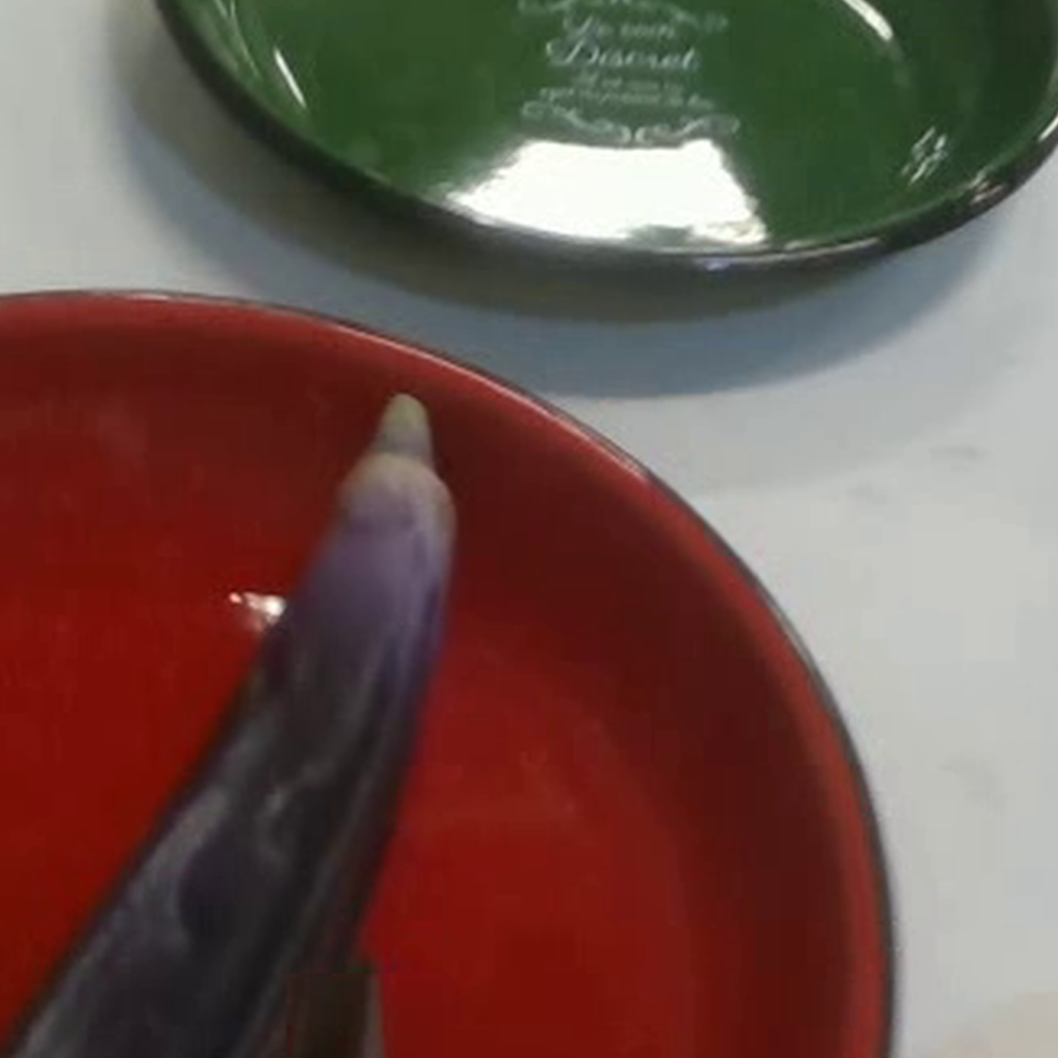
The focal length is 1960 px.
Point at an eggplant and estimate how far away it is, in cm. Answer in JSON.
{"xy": [151, 1033], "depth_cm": 28.0}
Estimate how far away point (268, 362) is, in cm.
37.0
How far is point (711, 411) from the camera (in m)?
0.42
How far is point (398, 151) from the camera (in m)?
0.46
